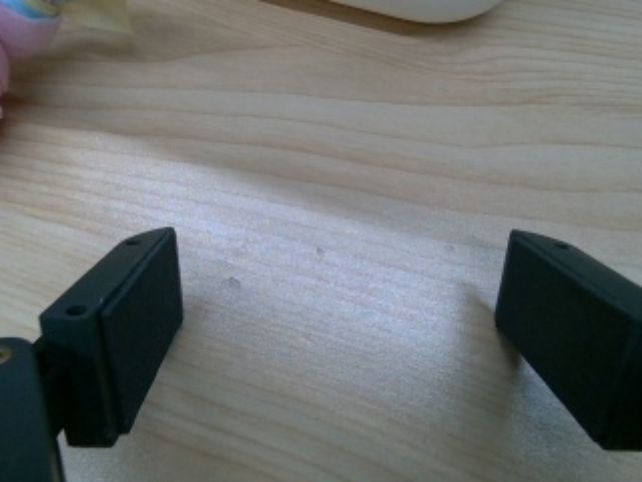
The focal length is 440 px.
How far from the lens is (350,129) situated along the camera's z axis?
5.04 inches

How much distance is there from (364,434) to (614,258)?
76 mm

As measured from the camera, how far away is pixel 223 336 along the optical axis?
0.099 m

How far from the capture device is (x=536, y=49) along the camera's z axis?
0.148 meters

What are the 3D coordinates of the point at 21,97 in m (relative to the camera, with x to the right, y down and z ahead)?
(-0.093, -0.045, 0.131)

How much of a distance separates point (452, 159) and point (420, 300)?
0.044m

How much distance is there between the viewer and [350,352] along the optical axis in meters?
0.097

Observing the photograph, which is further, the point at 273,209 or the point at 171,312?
the point at 273,209

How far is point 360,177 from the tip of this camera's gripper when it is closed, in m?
0.026

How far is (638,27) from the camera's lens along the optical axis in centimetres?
15.5

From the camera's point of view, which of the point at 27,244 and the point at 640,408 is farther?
the point at 27,244

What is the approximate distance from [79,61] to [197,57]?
39 mm

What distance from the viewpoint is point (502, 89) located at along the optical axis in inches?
5.43

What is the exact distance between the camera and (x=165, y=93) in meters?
0.134

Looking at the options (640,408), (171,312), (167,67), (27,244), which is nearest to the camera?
(640,408)

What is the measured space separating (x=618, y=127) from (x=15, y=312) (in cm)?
17.2

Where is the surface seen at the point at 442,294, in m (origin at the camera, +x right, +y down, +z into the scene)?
(0.029, 0.013, 0.104)

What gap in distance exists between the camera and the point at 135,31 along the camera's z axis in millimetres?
147

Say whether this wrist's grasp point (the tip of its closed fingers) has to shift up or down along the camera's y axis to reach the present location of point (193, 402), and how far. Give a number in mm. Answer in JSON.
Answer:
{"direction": "down", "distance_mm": 28}

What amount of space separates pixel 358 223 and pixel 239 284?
0.034 metres

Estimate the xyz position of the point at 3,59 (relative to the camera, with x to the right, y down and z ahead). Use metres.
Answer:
(-0.083, -0.047, 0.109)

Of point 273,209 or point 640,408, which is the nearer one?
point 640,408

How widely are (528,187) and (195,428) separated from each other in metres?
0.103

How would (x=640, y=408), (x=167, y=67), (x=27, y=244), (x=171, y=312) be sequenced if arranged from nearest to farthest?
(x=640, y=408) < (x=171, y=312) < (x=27, y=244) < (x=167, y=67)

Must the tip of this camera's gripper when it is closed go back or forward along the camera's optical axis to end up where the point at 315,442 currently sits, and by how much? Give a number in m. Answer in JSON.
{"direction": "back", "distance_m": 0.025}

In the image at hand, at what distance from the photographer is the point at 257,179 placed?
0.119 metres

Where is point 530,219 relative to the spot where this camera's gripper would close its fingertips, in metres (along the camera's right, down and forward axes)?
(0.050, -0.012, 0.002)
